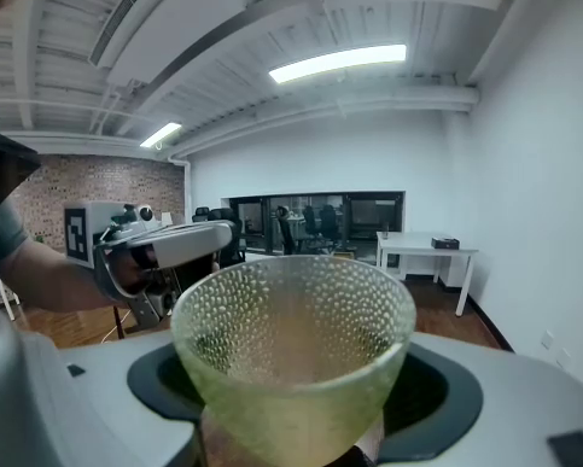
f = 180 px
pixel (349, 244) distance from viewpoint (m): 3.32
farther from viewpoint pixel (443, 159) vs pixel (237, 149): pixel (237, 149)
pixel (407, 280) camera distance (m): 2.52
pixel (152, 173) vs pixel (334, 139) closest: pixel (334, 139)
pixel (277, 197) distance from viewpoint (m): 3.54
